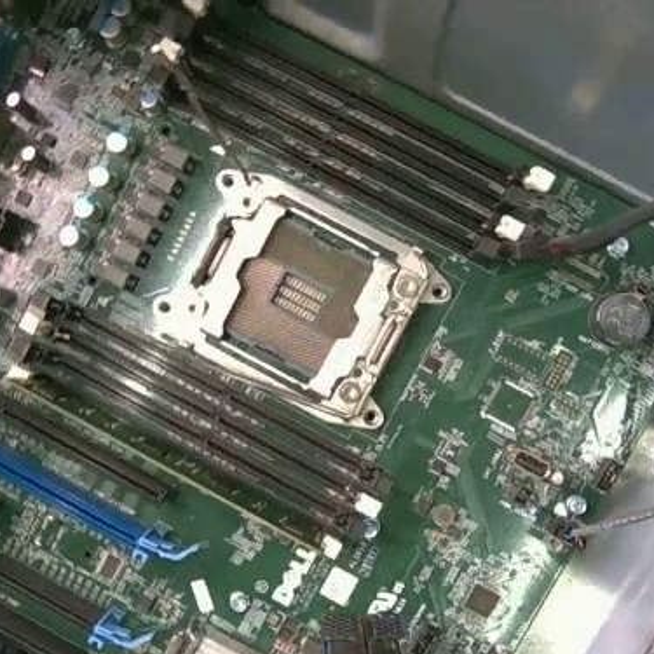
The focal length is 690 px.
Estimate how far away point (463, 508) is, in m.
0.277
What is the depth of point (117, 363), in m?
0.283
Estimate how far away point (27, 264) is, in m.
0.284
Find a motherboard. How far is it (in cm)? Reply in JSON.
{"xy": [238, 382], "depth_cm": 28.0}
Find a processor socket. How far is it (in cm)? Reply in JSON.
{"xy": [299, 304], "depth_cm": 27.5}
